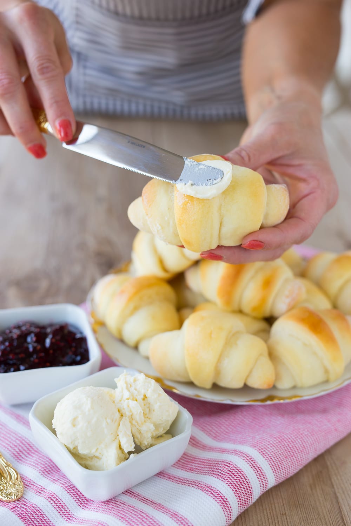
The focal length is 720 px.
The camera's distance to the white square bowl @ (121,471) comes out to 39.4 centimeters.
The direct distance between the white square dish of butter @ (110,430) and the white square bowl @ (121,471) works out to 2.3 centimeters.
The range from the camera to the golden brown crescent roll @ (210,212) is 42.9 centimeters.
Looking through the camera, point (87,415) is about 39.9 centimeters away.
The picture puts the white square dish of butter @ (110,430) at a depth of 40.2 centimeters.
